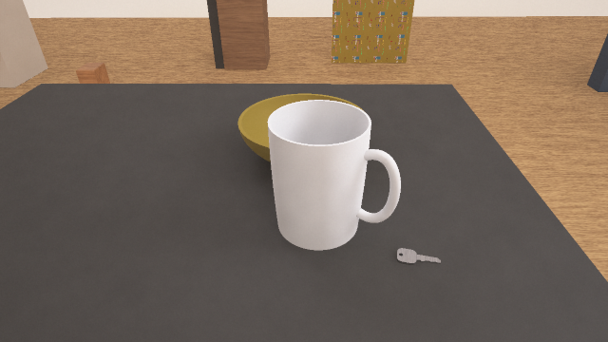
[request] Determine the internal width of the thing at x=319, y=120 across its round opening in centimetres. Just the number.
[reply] 9
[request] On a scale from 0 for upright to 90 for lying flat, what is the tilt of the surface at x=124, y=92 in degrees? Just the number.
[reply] 90
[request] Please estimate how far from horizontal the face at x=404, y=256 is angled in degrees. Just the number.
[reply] 2
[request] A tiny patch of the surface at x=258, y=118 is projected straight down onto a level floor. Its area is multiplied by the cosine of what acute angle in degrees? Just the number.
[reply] 61
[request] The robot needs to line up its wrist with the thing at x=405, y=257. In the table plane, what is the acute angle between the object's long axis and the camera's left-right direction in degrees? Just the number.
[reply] 14
